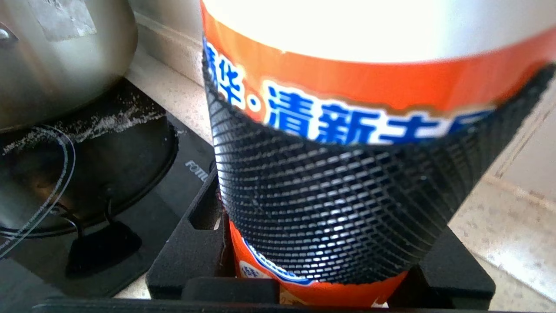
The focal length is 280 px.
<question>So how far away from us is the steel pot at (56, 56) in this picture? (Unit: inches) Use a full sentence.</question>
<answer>The steel pot at (56, 56) lies at roughly 9.2 in from the camera.</answer>
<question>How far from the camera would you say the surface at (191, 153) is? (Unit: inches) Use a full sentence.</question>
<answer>In camera coordinates, the surface at (191, 153) has a depth of 8.7 in.</answer>
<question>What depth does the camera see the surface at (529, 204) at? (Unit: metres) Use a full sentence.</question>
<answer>The distance from the camera to the surface at (529, 204) is 0.162 m.</answer>
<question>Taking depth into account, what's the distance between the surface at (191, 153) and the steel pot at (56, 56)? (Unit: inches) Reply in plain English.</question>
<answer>Straight-line distance, the surface at (191, 153) to the steel pot at (56, 56): 5.7 in.</answer>
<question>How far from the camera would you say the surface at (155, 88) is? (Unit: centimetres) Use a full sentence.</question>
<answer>In camera coordinates, the surface at (155, 88) has a depth of 30.3 cm.</answer>
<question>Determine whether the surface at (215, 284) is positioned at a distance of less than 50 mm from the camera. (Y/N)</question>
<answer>N</answer>
